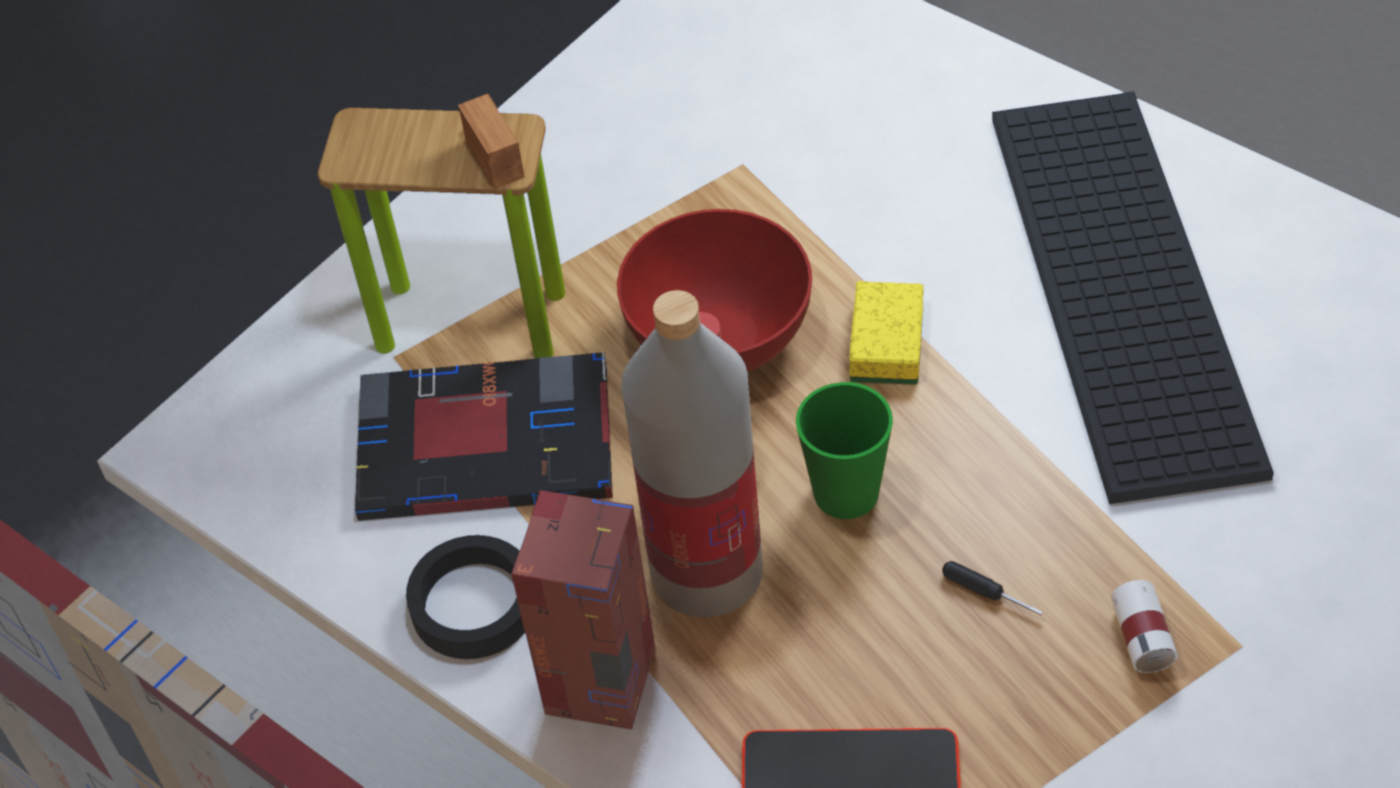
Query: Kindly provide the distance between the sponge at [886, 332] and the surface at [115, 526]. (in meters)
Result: about 1.17m
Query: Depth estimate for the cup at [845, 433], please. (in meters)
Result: about 1.75m
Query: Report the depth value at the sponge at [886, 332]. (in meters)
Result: about 1.83m
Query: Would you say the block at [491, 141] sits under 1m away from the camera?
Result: no
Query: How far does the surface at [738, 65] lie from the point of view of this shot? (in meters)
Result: about 2.08m
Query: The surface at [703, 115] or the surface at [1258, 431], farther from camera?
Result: the surface at [703, 115]
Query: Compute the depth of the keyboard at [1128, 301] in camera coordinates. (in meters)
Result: about 1.85m
